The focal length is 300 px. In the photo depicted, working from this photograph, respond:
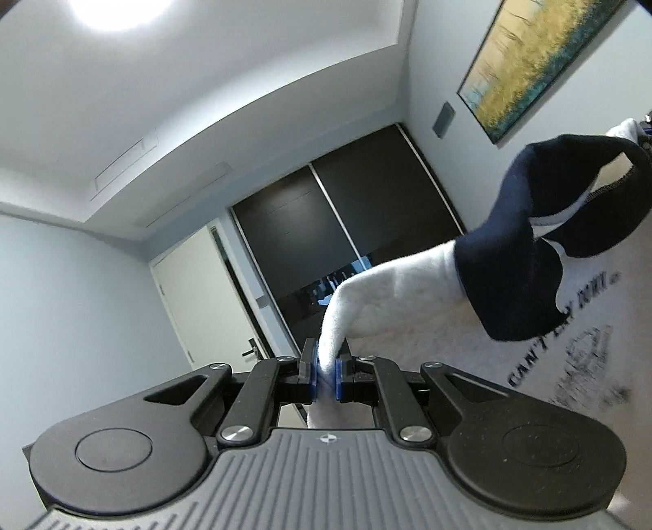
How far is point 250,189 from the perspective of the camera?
8.275ft

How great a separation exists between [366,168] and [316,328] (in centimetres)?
142.0

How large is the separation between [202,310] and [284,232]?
97.7 centimetres

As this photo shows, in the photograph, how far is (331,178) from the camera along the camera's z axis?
2.510 metres

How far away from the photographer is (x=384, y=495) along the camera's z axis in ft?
0.140

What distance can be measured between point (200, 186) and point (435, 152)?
6.441 feet

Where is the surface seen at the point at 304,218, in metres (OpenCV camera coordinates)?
(-0.206, -0.459, 2.519)

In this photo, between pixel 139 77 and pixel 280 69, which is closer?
pixel 139 77

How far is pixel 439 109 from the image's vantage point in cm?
178.8

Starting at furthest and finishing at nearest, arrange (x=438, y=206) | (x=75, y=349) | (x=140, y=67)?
(x=438, y=206) > (x=75, y=349) > (x=140, y=67)

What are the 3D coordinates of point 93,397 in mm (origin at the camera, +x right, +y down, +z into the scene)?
(-1426, 750, 1311)

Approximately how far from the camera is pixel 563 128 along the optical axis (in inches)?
34.22

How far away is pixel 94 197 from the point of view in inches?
68.64

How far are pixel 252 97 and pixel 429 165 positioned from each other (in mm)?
1590

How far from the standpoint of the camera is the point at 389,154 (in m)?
2.480

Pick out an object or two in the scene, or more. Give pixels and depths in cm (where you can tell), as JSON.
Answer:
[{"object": "ceiling light", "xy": [118, 12]}, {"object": "pale door", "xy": [195, 301], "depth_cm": 245.9}, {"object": "navy collar", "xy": [525, 261]}, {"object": "light grey sweatshirt", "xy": [407, 294]}]

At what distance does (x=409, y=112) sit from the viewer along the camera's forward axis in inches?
89.63

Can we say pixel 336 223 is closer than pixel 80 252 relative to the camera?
No
